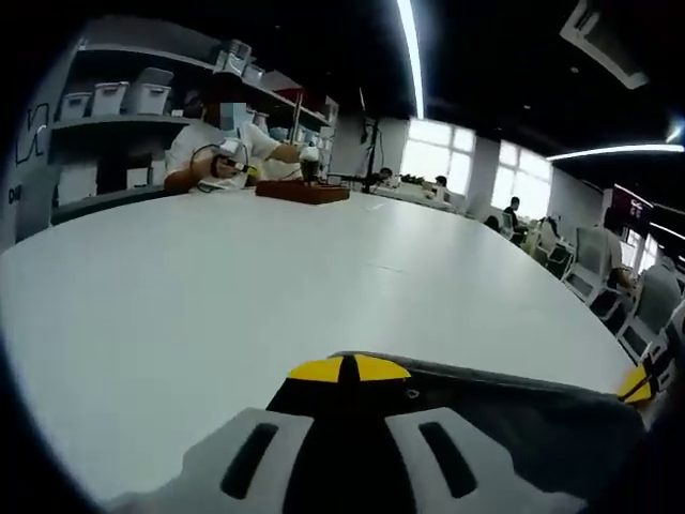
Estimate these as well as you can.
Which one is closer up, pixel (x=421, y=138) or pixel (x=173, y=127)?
pixel (x=173, y=127)
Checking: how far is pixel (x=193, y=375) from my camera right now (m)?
It's 0.09 m away.
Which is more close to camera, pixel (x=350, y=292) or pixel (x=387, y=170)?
Pixel (x=350, y=292) is nearer the lens.
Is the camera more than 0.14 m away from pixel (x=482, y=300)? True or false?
true
